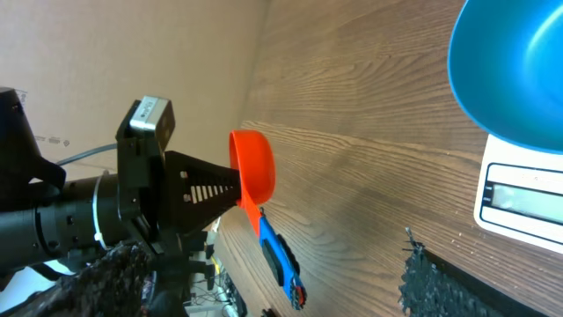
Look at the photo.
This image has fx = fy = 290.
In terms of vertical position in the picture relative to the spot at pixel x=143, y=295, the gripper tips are further up.
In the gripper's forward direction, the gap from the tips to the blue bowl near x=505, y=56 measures 180 millimetres.
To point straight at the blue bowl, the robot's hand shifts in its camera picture up.
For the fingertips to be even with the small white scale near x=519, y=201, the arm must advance 133 millimetres.
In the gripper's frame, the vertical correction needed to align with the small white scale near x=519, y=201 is 63 millimetres down.
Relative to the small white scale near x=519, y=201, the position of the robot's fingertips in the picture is lower.
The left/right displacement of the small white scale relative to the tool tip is 203 millimetres right.
